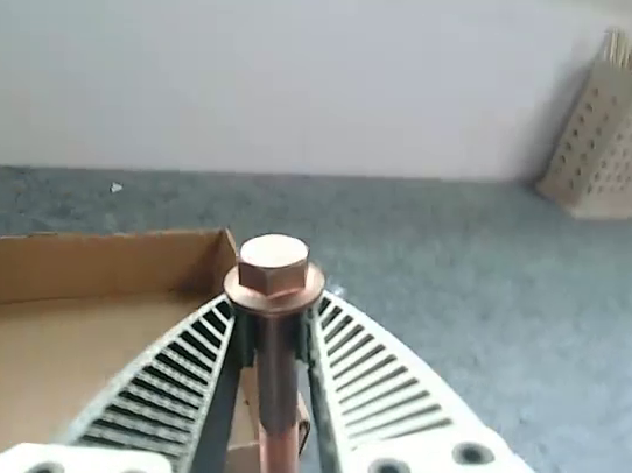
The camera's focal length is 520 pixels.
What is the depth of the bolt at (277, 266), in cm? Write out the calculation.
Real size ~ 1.5 cm
Edge pixels: (238, 266), (308, 266)
Size in pixels = 308 - 238 = 70 px
Depth = focal length * real size / size in pixels = 520 * 1.5 / 70 = 11.1 cm
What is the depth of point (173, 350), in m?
0.105
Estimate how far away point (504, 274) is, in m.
0.481
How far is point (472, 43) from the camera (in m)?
0.516
